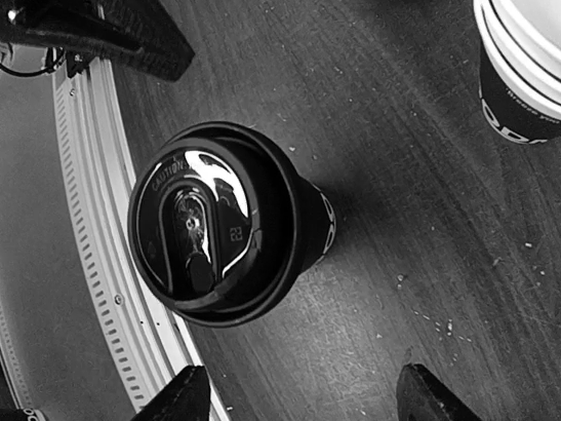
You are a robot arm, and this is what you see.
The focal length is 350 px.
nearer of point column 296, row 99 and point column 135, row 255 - Point column 135, row 255
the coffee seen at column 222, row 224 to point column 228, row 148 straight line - 2.9 cm
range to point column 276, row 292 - 13.5 cm
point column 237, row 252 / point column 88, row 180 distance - 31.8 cm
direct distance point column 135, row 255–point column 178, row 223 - 2.7 cm
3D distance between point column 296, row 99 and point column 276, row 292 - 17.1 cm
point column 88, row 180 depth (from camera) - 36.2 cm
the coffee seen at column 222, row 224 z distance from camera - 13.0 cm
